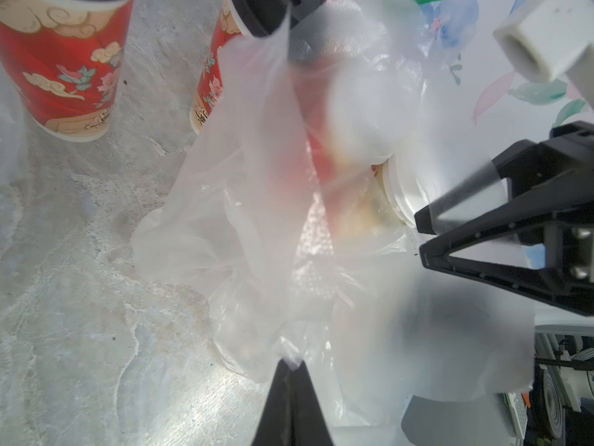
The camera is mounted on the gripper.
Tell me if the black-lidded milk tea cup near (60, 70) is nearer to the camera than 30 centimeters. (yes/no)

yes

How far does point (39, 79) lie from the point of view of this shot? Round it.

about 16 centimeters

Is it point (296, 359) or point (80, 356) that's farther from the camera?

point (80, 356)

